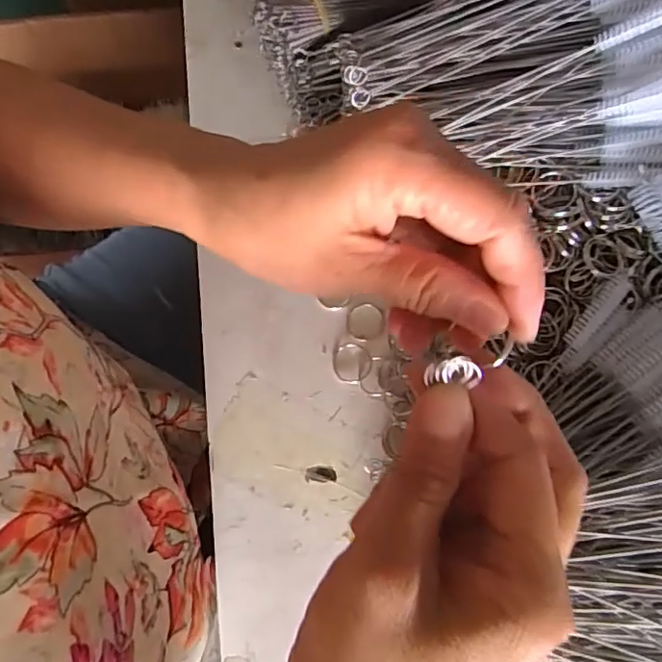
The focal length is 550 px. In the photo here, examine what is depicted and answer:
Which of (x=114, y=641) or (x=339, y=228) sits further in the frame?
(x=114, y=641)

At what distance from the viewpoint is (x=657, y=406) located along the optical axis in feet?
0.88

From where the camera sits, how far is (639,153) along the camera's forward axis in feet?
0.99

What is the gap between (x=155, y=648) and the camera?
21.5 centimetres

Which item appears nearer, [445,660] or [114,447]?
[445,660]

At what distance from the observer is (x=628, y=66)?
11.58 inches

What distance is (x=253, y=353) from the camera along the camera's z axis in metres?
0.34

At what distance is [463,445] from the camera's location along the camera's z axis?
0.525 ft

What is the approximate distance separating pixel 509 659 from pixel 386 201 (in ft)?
0.42

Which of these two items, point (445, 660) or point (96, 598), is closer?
point (445, 660)

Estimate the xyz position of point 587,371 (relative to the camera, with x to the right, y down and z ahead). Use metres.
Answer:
(0.141, 0.022, 0.301)

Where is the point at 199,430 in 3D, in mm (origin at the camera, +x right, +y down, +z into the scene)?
(-87, 66, 366)

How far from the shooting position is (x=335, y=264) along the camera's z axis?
0.18 meters

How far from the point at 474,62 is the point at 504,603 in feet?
0.96

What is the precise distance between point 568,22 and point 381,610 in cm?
31.5

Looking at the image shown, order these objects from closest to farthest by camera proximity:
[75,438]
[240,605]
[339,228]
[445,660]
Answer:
[445,660] < [339,228] < [75,438] < [240,605]

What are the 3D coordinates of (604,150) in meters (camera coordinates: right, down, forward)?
(0.153, -0.101, 0.307)

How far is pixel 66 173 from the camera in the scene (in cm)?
22.6

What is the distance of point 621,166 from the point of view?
0.31 m

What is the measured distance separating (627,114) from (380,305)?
17.1cm

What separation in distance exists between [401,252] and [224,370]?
19.5 cm

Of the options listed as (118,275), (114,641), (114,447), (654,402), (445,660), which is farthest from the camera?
(118,275)

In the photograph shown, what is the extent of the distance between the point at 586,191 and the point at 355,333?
6.14 inches
